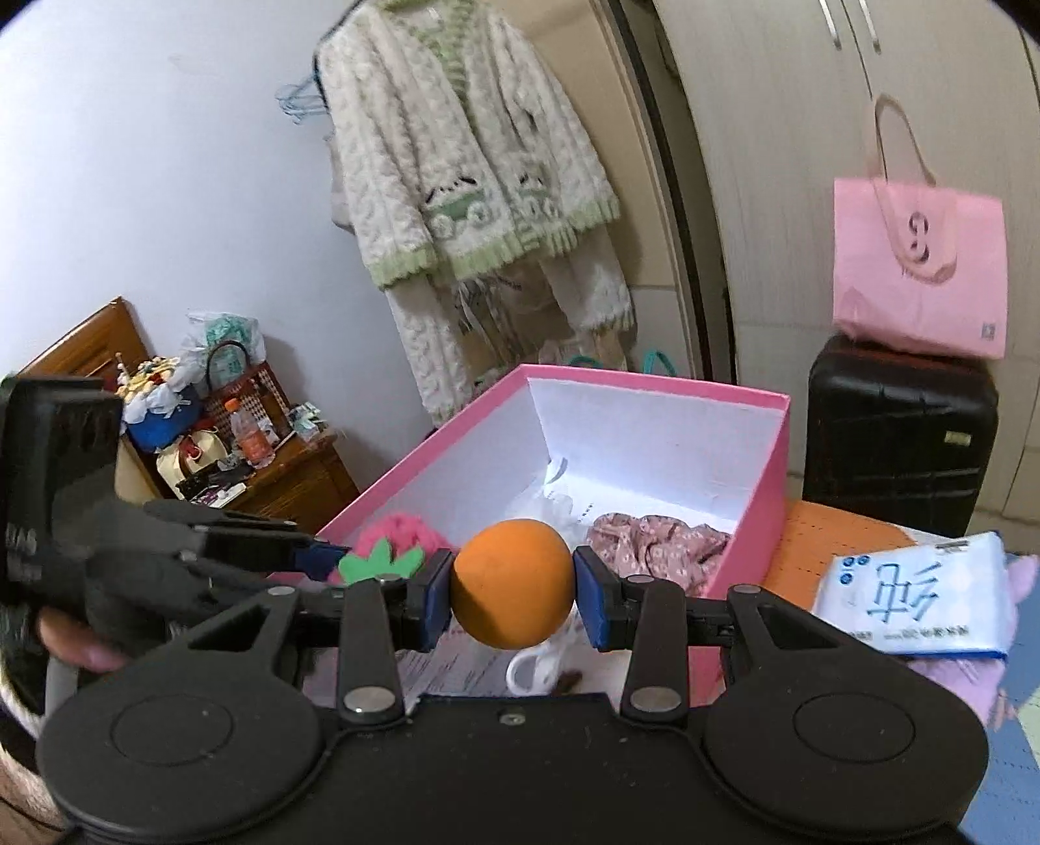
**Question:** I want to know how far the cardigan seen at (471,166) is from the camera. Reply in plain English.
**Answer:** Judging by eye, the cardigan seen at (471,166) is 79.2 cm from the camera.

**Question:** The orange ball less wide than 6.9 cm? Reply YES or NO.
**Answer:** YES

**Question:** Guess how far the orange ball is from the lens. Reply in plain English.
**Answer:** Seen from the camera, the orange ball lies at a depth of 12.6 cm.

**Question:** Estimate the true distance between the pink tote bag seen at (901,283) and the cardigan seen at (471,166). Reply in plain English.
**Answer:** The cardigan seen at (471,166) lies at a distance from the pink tote bag seen at (901,283) of about 77.2 cm.

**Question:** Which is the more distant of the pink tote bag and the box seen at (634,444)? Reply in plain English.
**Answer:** Ranking the pink tote bag and the box seen at (634,444) by depth, the farther comes out as the pink tote bag.

